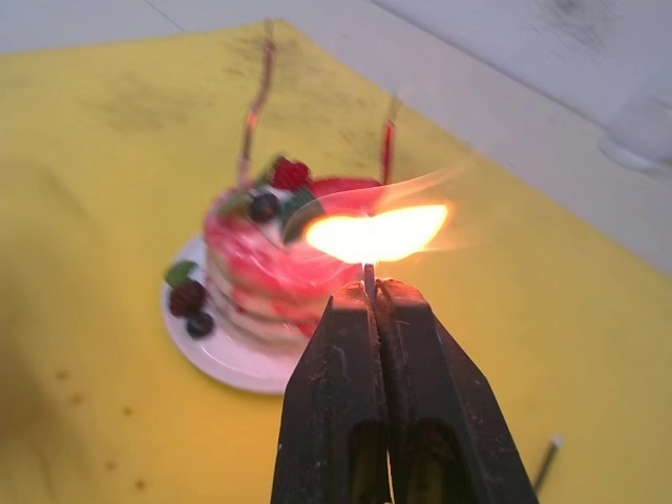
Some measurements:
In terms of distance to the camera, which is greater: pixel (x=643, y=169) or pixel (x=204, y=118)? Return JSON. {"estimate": "pixel (x=643, y=169)"}
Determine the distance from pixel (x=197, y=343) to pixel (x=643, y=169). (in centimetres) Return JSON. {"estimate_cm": 53.8}
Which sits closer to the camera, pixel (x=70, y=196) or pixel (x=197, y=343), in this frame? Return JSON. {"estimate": "pixel (x=197, y=343)"}
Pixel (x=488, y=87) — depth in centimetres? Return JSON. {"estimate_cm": 56.5}
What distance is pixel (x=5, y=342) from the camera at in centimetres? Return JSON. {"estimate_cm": 19.7}
